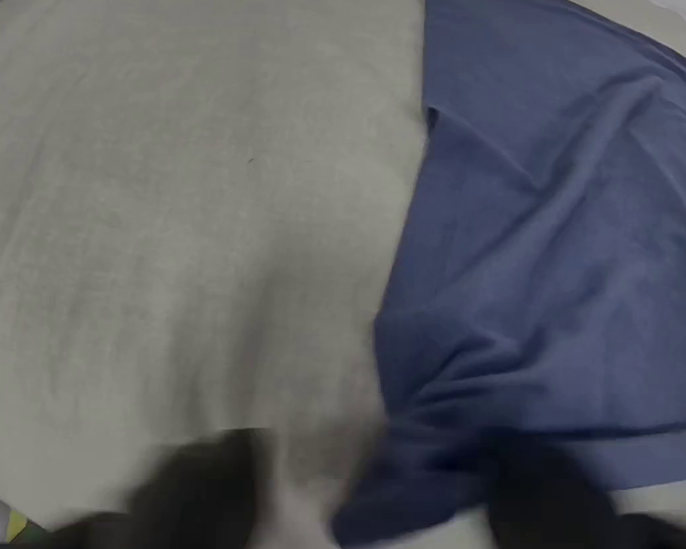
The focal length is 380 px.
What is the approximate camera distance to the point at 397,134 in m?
0.184

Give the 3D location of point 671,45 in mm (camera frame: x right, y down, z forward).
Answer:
(511, -364, 366)

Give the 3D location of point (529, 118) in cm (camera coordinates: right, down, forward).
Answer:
(11.4, -9.7, 20.2)

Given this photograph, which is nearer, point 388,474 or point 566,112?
point 388,474

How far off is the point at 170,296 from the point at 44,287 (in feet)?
0.216

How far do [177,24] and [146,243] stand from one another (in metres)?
0.200

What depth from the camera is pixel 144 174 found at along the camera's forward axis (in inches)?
6.43

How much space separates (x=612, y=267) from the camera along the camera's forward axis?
0.562 ft

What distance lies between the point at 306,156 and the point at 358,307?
7.8 centimetres

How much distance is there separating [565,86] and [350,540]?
1.005 ft

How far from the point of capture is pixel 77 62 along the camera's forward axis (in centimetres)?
21.0

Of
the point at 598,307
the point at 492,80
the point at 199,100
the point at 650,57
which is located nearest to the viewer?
the point at 598,307

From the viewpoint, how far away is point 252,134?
0.177m

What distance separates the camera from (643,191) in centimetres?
18.8

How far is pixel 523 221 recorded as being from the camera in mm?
172

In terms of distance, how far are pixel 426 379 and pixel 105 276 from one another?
0.136 m

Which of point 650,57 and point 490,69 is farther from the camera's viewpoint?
point 650,57

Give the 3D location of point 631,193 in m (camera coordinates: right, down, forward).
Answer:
(0.180, -0.050, 0.188)

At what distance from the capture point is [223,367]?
129 millimetres

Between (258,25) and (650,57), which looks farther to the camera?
(650,57)

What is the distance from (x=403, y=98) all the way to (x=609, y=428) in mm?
205

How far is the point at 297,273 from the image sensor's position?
146 mm

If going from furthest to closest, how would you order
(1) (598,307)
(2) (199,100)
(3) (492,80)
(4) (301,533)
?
(3) (492,80) > (2) (199,100) > (1) (598,307) > (4) (301,533)
